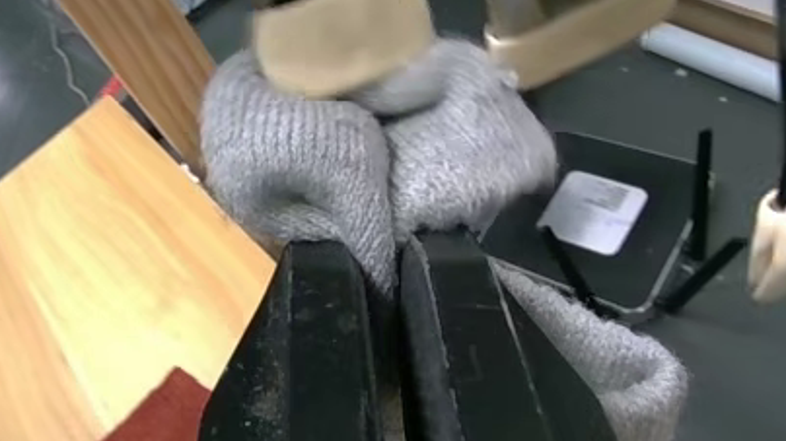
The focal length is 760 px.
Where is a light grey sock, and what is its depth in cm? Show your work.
Location: (294, 164)
Opposite edges: (200, 120), (390, 210)
Size in pixels = √((390 - 200)² + (210 - 120)²) = 210 px
Actual size ≈ 2.6 cm
Distance from the camera = focal length × actual size / size in pixels = 760 × 2.6 / 210 = 9.4 cm
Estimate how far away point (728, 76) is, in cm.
103.7
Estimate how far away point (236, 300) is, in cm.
34.4
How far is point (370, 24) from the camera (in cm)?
9.3
